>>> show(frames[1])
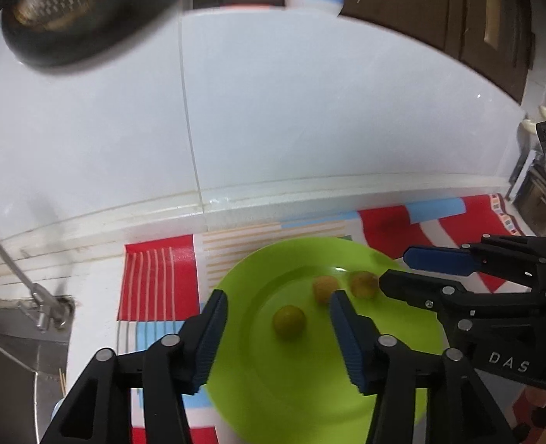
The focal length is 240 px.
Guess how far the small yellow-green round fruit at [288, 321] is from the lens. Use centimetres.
Close to 17.8 cm.
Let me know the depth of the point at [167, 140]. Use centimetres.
Estimated at 20.2 cm.
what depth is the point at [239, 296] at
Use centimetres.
20.3 cm from the camera.
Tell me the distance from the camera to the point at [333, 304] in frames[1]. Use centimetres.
Around 11.1 cm.
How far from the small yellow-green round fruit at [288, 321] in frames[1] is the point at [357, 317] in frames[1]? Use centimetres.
Close to 9.8 cm.
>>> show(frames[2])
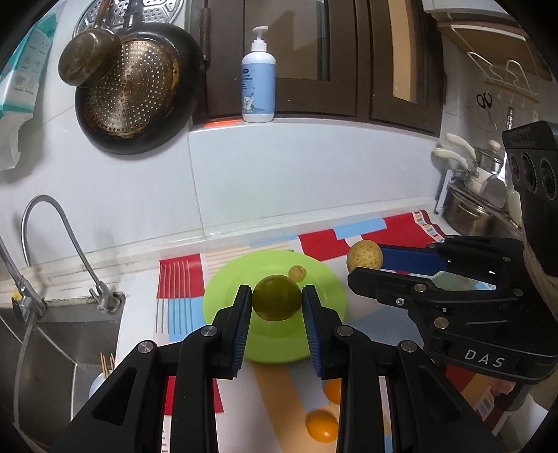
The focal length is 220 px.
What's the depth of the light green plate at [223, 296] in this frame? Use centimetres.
I'd say 31.8 cm.
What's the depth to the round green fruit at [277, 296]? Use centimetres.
Looks like 11.5 cm.
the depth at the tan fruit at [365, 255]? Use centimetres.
Around 12.7 cm.
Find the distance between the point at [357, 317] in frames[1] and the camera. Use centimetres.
About 9.2 cm.
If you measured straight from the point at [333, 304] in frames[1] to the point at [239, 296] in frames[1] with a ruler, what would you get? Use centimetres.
That's roughly 11.3 cm.
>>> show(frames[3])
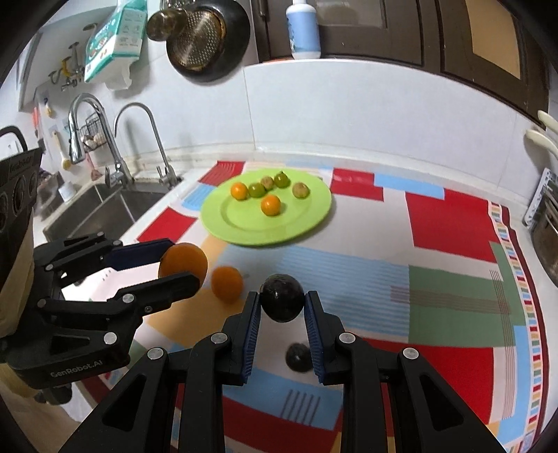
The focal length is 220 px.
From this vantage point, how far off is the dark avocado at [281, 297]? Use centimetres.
Its depth is about 10.9 cm.
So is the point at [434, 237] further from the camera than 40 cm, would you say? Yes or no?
No
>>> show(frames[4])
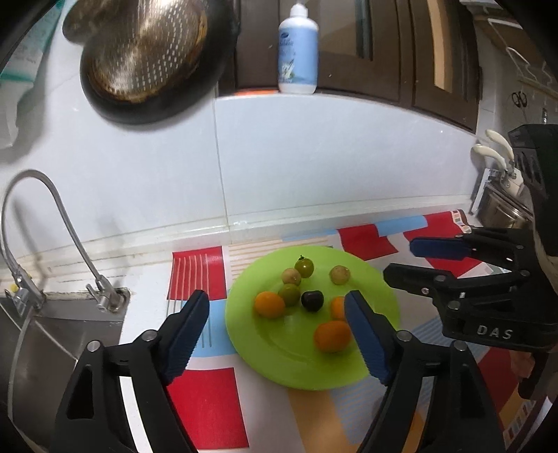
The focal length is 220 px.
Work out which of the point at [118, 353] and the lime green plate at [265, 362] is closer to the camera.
The point at [118, 353].
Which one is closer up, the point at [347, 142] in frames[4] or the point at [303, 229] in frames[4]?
The point at [347, 142] in frames[4], by the look of it.
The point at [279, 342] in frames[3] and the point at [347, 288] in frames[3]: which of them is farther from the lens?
The point at [347, 288] in frames[3] is further away.
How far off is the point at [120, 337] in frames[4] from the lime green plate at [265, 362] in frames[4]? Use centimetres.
The distance is about 20.6 cm.
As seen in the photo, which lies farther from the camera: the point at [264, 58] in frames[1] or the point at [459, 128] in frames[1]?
The point at [459, 128] in frames[1], by depth.
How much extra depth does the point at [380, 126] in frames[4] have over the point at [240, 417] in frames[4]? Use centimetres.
My estimate is 14.5 cm.
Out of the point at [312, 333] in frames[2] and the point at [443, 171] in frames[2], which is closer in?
Looks like the point at [312, 333] in frames[2].
